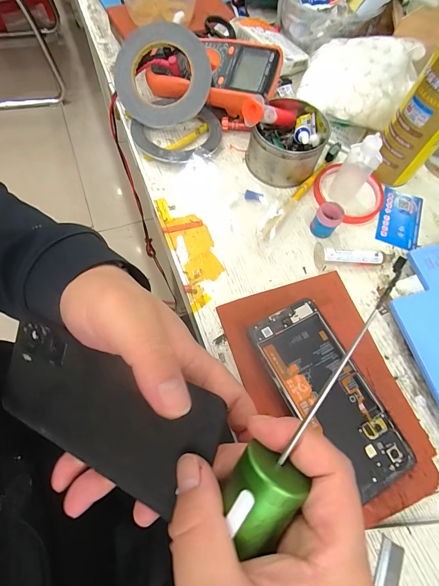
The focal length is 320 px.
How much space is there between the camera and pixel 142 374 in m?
0.150

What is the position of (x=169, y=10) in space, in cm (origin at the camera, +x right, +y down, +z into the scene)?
(-7.7, -43.8, 48.9)

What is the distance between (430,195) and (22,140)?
181.3 cm

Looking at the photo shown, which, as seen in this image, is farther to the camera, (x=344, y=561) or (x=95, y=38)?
(x=95, y=38)

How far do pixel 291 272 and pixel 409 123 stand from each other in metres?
0.213

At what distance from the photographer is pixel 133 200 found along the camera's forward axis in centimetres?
136.7

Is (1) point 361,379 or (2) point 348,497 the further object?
(1) point 361,379

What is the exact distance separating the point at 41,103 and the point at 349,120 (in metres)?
1.632

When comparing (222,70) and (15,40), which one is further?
(15,40)

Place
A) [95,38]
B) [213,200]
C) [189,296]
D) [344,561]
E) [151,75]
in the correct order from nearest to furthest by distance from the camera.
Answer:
1. [344,561]
2. [189,296]
3. [213,200]
4. [151,75]
5. [95,38]

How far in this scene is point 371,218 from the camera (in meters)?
0.405

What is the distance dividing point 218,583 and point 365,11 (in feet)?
2.258

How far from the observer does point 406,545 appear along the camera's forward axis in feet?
0.886

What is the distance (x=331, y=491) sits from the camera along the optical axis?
13.6cm

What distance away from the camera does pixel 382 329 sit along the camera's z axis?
13.73 inches

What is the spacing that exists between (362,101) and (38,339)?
487 mm

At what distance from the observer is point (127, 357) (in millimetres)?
153

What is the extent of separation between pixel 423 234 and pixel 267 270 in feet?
0.705

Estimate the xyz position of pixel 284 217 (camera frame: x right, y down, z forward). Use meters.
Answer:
(0.080, -0.094, 0.390)

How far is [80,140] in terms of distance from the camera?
1463mm

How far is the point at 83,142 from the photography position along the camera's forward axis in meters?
1.451

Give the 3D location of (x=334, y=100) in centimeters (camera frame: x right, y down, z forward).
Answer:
(16.1, -27.0, 44.1)

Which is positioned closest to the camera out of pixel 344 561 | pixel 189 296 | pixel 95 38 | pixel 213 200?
pixel 344 561
